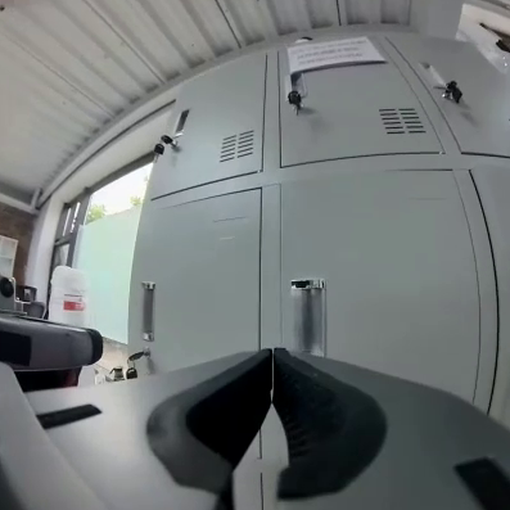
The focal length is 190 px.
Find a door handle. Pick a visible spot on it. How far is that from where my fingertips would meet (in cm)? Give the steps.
Where the fingertips would meet: pixel (264, 344), depth ~ 10.7 cm
Door handle: pixel (305, 315), depth ~ 23.4 cm
Forward = object depth - fingertip depth = 23.4 - 10.7 = 12.7 cm
Right of the fingertips ~ 4.3 cm
Down from the fingertips ~ 2.5 cm
Straight-line distance = sqrt(forward**2 + right**2 + down**2) = sqrt(12.7**2 + 4.3**2 + 2.5**2) = 13.6 cm
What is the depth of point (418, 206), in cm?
22.0
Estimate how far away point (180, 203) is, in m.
0.337
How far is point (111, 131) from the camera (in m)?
1.371
